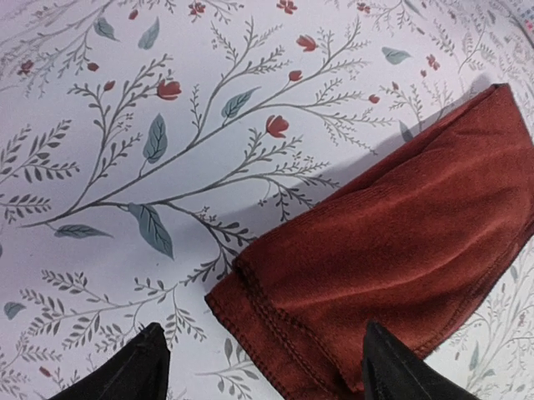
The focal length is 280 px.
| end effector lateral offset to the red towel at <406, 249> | 9.2 cm right |
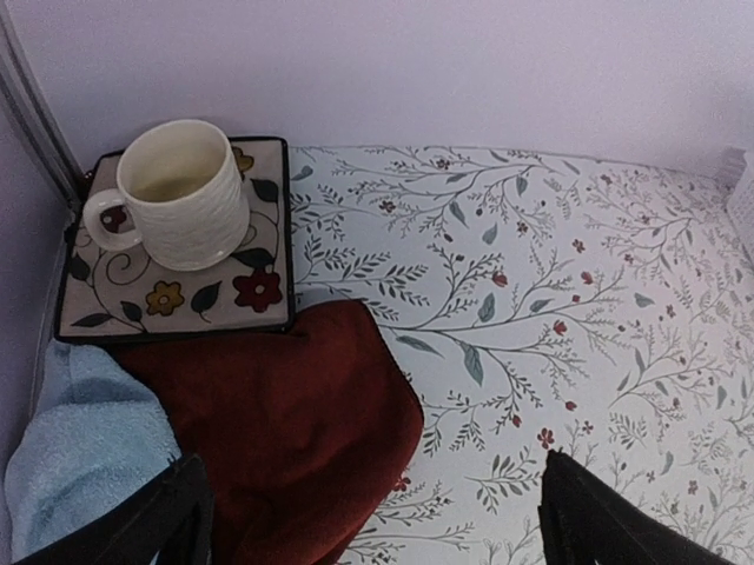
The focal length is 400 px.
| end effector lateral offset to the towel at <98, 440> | 18.8 cm left |
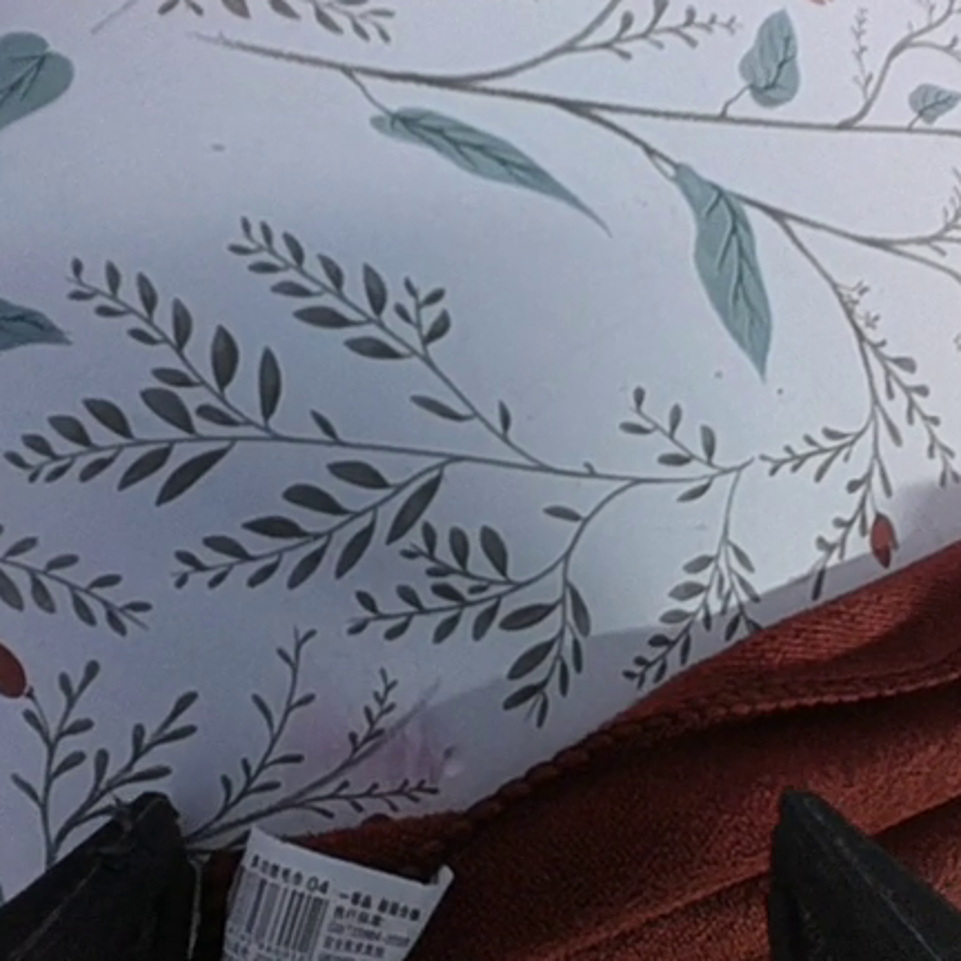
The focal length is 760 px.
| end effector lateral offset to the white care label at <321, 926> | 2.0 cm left |
